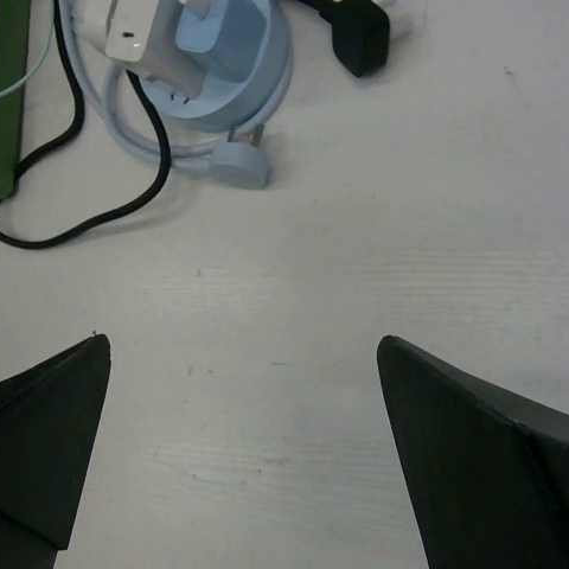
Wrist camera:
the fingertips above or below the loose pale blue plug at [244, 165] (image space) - below
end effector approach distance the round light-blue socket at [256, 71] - 19.3 cm
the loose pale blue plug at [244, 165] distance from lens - 27.3 cm
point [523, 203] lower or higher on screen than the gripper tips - higher
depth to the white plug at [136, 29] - 24.2 cm
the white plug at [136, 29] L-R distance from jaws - left 5.7 cm
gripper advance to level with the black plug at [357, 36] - 18.5 cm
